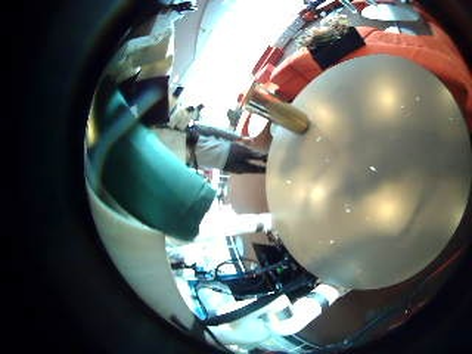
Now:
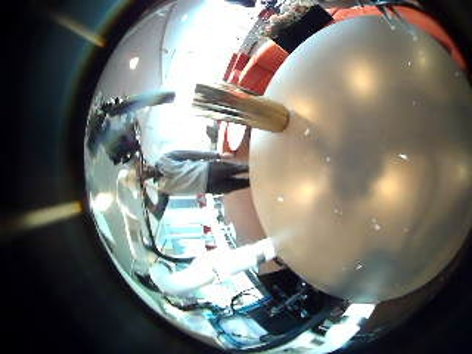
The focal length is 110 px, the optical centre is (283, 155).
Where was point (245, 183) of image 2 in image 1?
[256, 169]
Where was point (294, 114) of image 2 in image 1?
[313, 124]
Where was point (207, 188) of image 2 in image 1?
[225, 165]
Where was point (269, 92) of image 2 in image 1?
[297, 101]
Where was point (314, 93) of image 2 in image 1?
[331, 114]
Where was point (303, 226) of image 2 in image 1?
[300, 205]
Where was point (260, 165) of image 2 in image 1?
[278, 156]
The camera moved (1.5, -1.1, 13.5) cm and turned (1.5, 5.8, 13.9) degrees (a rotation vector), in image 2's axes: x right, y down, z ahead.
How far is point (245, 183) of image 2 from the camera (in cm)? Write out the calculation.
Match in image 1: (256, 169)
Lens distortion: small
With the camera's turn undone = (256, 169) rotated by (-1.5, -5.8, -13.9) degrees = (249, 180)
Parallax in x = 249 − 245 = 4 px, too small to triangulate
Depth ≈ 115.9 cm
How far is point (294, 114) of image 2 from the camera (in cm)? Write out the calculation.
Match in image 1: (313, 124)
Lens distortion: small
With the camera's turn undone = (313, 124) rotated by (-1.5, -5.8, -13.9) degrees = (294, 123)
Parallax in y = 123 − 114 = 9 px, too small to triangulate
Depth ≈ 33.2 cm
